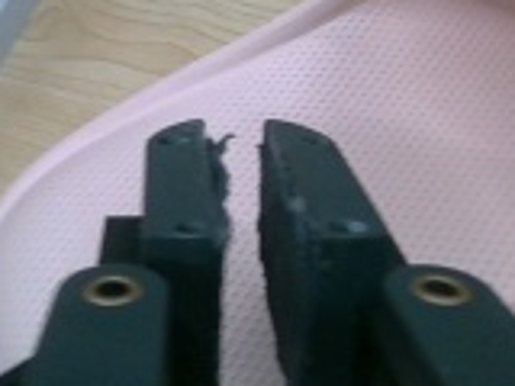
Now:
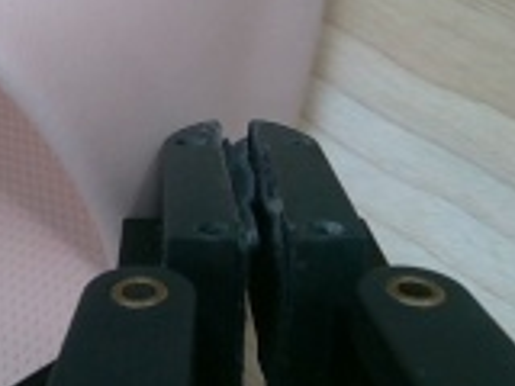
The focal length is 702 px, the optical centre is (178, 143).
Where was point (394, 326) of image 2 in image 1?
on the gripper
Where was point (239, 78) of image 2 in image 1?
out of view
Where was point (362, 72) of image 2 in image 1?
out of view
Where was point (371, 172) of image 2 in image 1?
out of view
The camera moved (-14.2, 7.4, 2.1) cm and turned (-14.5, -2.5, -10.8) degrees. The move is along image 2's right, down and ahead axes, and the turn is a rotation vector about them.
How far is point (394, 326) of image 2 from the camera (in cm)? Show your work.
In image 1: it moves with the camera, so can't triangulate
Estimated depth ≈ 6.7 cm
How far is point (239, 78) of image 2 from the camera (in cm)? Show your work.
In image 1: out of view, so can't triangulate
Estimated depth ≈ 12.1 cm
